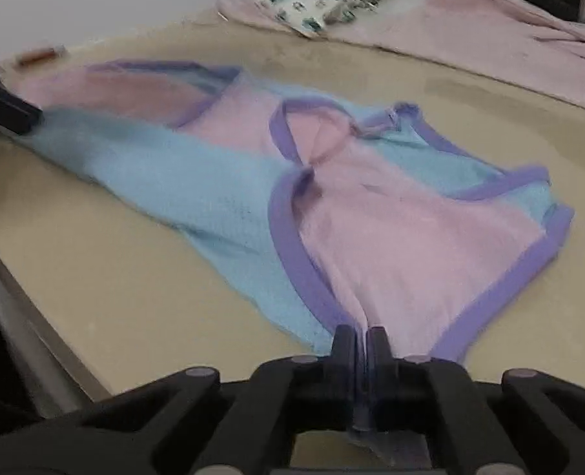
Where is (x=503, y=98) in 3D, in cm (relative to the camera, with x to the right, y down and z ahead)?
(21.1, -14.2, 44.0)

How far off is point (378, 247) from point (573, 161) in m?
0.21

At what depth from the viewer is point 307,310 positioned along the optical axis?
0.20 m

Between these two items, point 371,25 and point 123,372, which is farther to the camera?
point 371,25

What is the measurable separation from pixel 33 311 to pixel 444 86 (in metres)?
0.42

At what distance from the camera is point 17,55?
0.53 m

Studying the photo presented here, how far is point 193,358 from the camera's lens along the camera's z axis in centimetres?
18.0

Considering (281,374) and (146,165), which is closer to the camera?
(281,374)

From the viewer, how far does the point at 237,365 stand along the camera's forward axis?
0.577 feet

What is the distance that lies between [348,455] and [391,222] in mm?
134

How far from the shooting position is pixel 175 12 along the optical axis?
0.70 metres

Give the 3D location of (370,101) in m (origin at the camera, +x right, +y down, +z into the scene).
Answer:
(0.068, -0.121, 0.414)

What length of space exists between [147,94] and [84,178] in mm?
142

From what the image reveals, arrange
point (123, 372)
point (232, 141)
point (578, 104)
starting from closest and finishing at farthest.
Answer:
point (123, 372) → point (232, 141) → point (578, 104)

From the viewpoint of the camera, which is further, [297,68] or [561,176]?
[297,68]

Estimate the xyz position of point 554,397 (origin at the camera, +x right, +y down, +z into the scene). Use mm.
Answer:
(47, 30, 74)

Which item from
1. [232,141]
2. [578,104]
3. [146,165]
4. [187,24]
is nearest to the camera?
[146,165]

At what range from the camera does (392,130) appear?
12.71 inches

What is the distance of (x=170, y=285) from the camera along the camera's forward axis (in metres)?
0.21

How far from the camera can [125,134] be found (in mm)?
311

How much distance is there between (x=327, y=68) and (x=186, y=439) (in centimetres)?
47.9

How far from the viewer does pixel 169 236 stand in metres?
0.24

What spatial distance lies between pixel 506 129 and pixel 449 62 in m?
0.18
